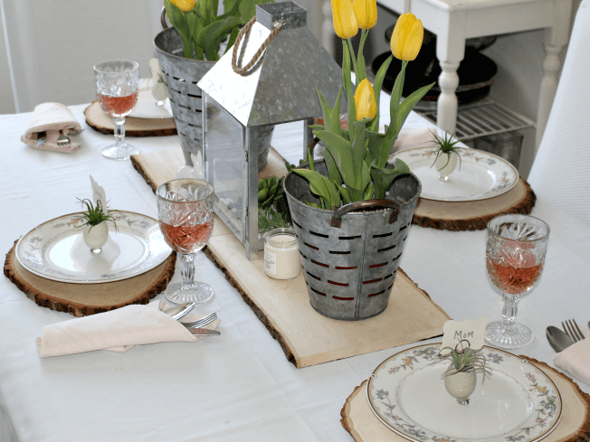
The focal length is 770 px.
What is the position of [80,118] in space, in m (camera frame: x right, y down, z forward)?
(-0.48, -0.23, 1.70)

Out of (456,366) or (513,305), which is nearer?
(456,366)

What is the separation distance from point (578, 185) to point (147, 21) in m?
1.29

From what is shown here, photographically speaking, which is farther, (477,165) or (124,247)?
(477,165)

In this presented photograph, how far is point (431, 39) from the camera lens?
2589 mm

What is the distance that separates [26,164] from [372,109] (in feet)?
2.79

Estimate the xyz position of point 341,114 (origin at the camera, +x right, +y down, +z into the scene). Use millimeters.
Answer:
(74, -169, 1217)

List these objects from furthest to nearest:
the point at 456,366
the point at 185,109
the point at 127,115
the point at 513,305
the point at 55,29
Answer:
the point at 55,29 > the point at 127,115 > the point at 185,109 > the point at 513,305 > the point at 456,366

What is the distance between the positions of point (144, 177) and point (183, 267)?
0.40m

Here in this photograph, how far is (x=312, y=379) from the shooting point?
0.94m

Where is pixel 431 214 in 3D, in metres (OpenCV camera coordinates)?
(0.23, -0.01, 1.30)

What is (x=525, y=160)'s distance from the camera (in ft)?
8.77

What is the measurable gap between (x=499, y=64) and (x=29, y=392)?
2.24 m

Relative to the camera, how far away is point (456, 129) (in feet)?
8.58

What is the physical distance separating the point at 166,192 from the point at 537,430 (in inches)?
23.3

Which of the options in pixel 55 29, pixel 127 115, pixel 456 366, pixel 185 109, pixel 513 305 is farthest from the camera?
pixel 55 29

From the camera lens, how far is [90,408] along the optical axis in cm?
89

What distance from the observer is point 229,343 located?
1012mm

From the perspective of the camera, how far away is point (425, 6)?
228 cm

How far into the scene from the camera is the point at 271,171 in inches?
51.0

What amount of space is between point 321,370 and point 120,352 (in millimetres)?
260

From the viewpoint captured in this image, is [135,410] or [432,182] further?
[432,182]

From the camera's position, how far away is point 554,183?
1540mm
